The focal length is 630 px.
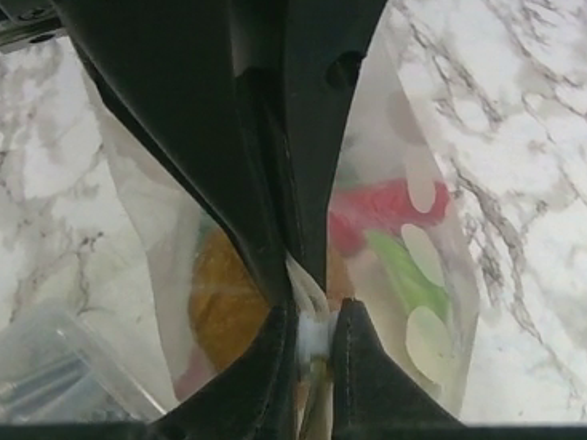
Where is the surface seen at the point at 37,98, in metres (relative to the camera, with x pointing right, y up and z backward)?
(-0.184, 0.088, -0.472)

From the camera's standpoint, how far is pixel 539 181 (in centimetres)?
49.5

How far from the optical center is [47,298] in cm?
39.4

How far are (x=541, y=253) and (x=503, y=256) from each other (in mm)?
32

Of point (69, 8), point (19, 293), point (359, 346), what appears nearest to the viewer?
point (69, 8)

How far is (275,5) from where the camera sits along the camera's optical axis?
97mm

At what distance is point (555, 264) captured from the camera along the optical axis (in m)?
0.454

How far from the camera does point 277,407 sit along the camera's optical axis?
0.279ft

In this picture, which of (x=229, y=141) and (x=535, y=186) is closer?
(x=229, y=141)

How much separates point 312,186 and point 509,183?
15.36 inches

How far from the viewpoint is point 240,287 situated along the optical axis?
7.52 inches

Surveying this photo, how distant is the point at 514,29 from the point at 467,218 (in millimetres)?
235

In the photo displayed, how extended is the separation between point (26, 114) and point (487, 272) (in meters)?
0.348

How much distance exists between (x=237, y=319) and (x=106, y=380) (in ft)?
0.686

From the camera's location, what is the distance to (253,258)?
0.148m

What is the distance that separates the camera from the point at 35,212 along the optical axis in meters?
0.423

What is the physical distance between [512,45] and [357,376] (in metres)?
0.554

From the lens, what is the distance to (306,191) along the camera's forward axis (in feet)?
0.453

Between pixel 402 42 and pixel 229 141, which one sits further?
pixel 402 42

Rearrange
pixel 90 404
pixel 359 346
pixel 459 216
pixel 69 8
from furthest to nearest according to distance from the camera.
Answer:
1. pixel 459 216
2. pixel 90 404
3. pixel 359 346
4. pixel 69 8

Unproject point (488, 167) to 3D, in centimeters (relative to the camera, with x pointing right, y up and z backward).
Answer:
(15.7, 4.2, -49.5)

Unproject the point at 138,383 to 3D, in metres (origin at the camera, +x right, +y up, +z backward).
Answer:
(-0.090, -0.095, -0.371)

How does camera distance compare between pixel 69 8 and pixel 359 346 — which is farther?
pixel 359 346
